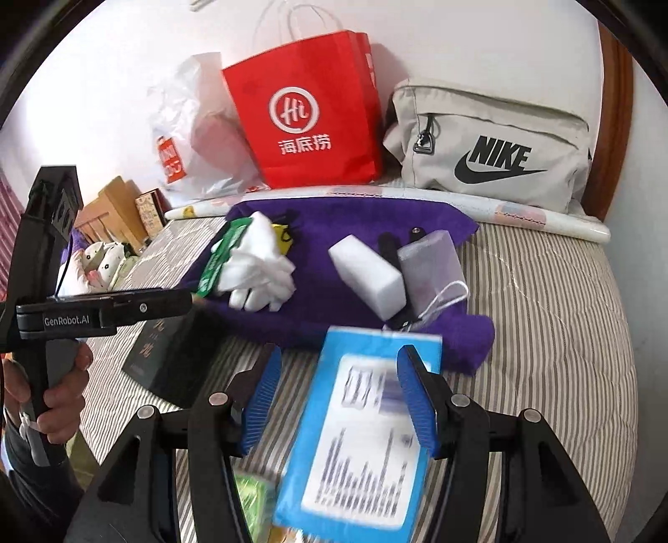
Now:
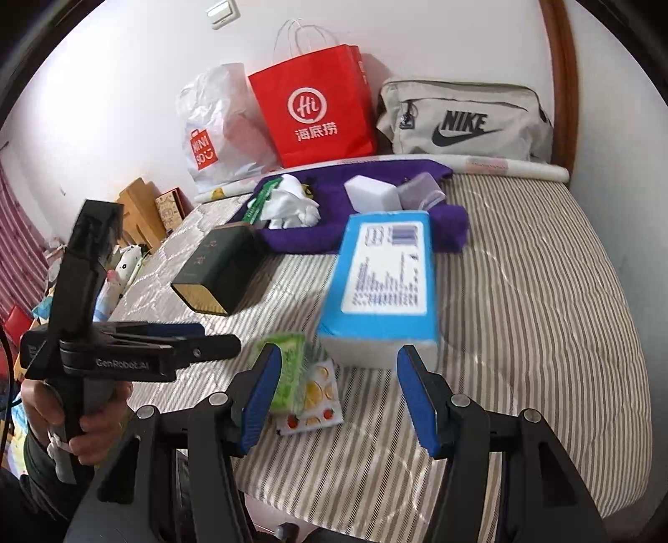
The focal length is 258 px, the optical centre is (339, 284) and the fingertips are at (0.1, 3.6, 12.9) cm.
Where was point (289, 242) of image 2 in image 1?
[253, 329]
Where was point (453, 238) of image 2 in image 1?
[467, 361]
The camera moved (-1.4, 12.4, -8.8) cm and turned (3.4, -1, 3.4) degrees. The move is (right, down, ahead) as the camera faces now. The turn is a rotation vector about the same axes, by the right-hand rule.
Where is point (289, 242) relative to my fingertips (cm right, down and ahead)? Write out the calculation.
Match in image 1: (253, 329)
Lens distortion: small
Without the rotation = (253, 329) rotated by (-3.4, 1, -3.4) degrees = (260, 350)
Disparity in y = 350 - 242 = 108 px
Pixels from centre = 350 - 284 = 66 px
Depth = (focal length * move down - pixels from centre * move ahead) / disparity = (258 * 12.4 - 66 * (-8.8)) / 108 = (3199.2 - (-580.8)) / 108 = 3780 / 108 = 35.0 cm
Right of the camera: about -7.0 cm
Down from the camera: about -5.8 cm
Offset = (right, down, depth) - fingertips = (-7.0, -5.8, 35.0) - (0.1, 3.6, 12.9) = (-7.1, -9.4, 22.1) cm
If I closed now, would that point be between the fingertips? no
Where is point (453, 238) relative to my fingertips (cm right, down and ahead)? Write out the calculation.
Match in image 1: (467, 361)
Lens distortion: too large to triangulate
Depth by eye: about 27.8 cm
Right of the camera: about 13.3 cm
Down from the camera: about -5.4 cm
Offset = (right, down, depth) - fingertips = (13.3, -5.4, 27.8) - (0.1, 3.6, 12.9) = (13.2, -9.0, 14.9) cm
If I closed now, would that point be between the fingertips? no
